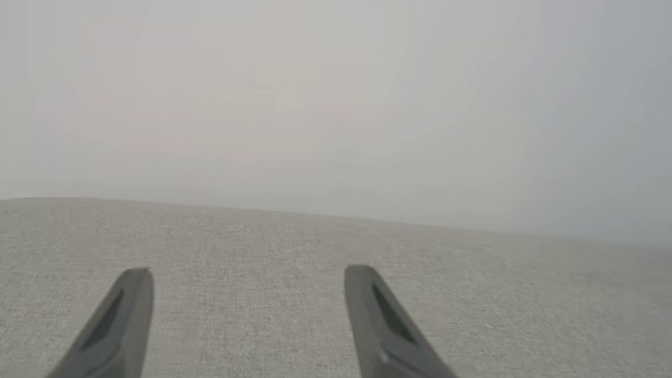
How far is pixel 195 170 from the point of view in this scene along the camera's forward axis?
59.6cm

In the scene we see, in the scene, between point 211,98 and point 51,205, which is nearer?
point 51,205

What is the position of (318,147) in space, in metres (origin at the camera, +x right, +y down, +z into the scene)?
(-0.023, -0.052, 0.612)

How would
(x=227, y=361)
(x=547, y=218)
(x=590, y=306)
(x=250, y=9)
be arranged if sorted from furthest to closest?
(x=547, y=218)
(x=250, y=9)
(x=590, y=306)
(x=227, y=361)

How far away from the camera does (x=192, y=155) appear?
23.11 inches

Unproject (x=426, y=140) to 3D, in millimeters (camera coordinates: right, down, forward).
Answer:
(110, -61, 634)

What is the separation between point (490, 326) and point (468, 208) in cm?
37.9

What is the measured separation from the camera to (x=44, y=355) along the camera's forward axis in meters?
0.248

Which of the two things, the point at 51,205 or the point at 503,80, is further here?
the point at 503,80

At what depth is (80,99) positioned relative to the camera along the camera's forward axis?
0.535 meters

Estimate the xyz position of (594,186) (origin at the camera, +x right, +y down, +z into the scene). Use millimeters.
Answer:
(345, -3, 712)

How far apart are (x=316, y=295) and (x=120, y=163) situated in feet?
1.216

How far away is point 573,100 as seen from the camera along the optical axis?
64.7cm

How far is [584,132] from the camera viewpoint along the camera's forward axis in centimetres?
67.1

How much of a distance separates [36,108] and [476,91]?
20.82 inches

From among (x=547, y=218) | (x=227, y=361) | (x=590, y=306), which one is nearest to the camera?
(x=227, y=361)

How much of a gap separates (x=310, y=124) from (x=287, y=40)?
0.104 m

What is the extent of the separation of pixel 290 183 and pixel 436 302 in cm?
32.7

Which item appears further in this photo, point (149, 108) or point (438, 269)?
point (149, 108)

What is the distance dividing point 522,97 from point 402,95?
0.149 m

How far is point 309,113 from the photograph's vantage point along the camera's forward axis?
592 millimetres

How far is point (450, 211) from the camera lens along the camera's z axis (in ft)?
2.257

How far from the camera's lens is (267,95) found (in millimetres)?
572
